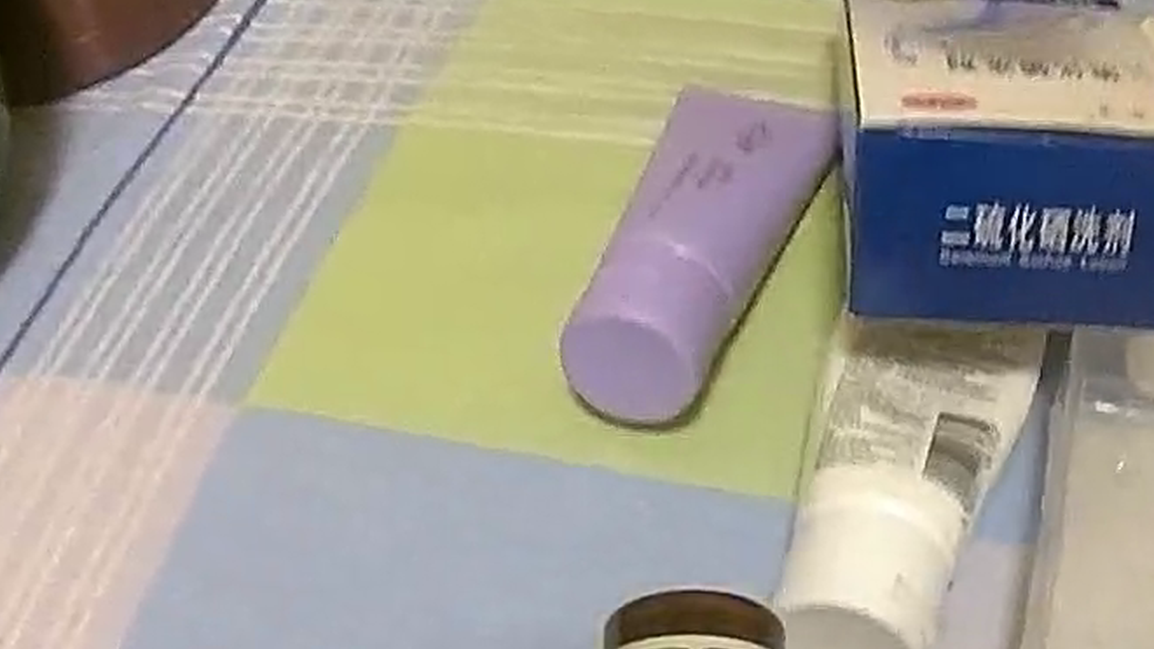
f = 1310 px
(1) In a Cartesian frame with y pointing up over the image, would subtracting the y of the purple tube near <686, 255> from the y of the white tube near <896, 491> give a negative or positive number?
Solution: Negative
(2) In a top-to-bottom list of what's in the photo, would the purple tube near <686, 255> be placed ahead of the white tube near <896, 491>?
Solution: Yes
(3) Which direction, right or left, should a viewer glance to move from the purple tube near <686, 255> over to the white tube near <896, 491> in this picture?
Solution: Right
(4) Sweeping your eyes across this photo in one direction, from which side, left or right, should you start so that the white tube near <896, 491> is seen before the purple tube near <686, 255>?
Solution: Right
